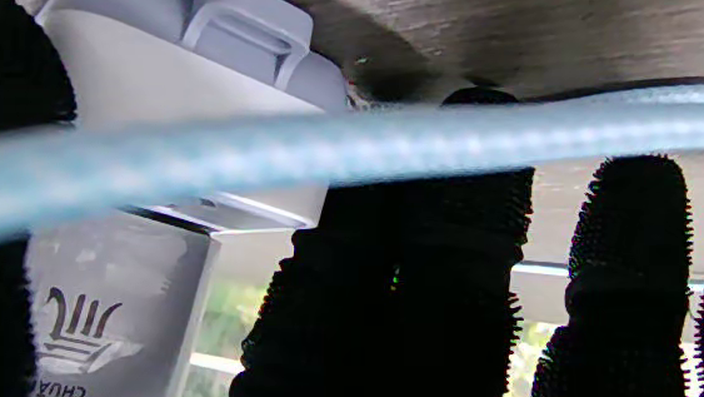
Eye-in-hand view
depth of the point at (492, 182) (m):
0.106
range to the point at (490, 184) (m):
0.106
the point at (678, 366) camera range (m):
0.112
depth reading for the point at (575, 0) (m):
0.084
